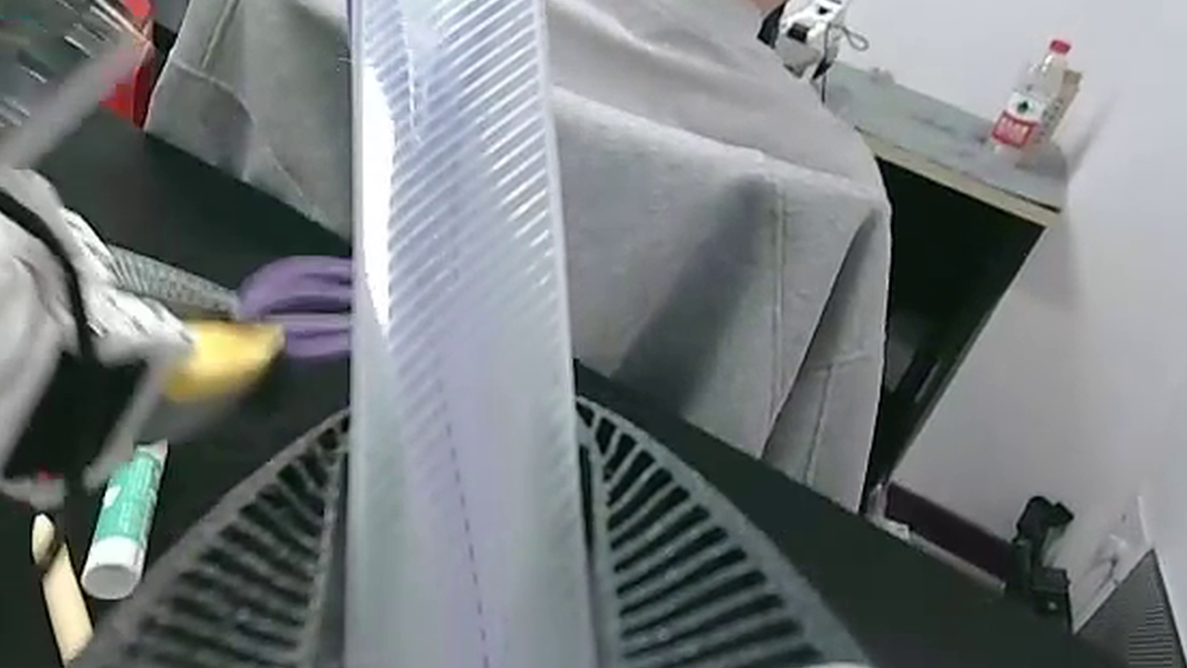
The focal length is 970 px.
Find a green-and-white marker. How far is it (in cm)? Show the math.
Location: (127, 525)
Endpoints: (100, 513), (152, 527)
Span in pixels = sqrt((152 - 100)^2 + (527 - 513)^2) = 54 px
Physical span: about 1.9 cm
Depth = focal length * physical span / span in pixels = 970 * 1.9 / 54 = 34.1 cm
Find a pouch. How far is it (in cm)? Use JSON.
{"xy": [449, 170], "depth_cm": 12.0}
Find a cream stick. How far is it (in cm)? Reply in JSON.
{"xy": [59, 589], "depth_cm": 34.6}
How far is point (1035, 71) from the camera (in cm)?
178.8
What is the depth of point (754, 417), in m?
0.620
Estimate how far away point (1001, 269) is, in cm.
177.2
